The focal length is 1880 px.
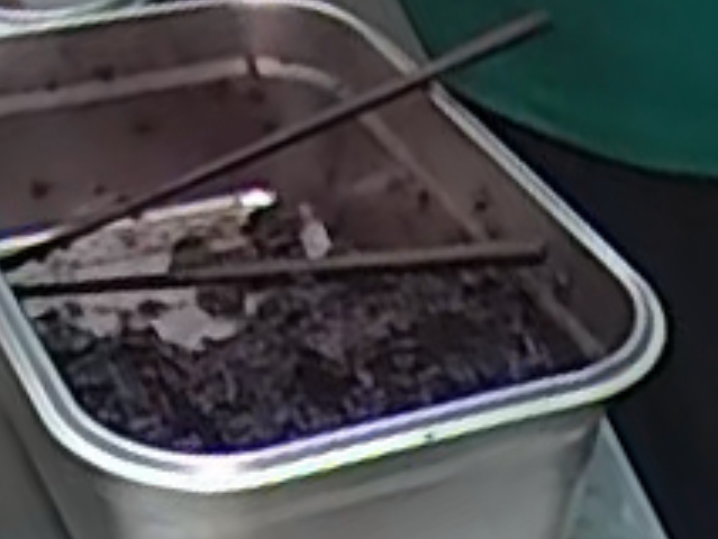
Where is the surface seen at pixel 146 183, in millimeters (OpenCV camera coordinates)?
(-88, -35, 772)

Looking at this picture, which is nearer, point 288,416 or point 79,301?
point 288,416

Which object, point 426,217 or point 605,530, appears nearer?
point 605,530

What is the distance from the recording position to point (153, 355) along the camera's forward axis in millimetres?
591

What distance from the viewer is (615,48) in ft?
3.198

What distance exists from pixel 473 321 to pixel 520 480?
0.225ft

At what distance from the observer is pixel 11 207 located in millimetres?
756

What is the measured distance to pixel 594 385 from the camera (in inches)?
21.63

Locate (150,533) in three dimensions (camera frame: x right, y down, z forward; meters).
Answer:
(-0.060, 0.075, 0.531)

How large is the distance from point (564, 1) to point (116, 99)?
30.4 cm

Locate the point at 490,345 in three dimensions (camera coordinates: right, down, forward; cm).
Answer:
(4.3, 2.5, 62.0)

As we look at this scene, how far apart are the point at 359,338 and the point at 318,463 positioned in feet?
0.312

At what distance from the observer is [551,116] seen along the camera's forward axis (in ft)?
3.199

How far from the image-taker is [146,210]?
0.745 meters

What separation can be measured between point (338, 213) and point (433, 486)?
9.59 inches

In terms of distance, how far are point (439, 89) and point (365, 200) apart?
10.2 cm

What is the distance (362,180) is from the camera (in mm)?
772

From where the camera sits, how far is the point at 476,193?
2.174 feet

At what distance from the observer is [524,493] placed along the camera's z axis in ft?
1.907

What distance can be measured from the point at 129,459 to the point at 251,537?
4.1 centimetres
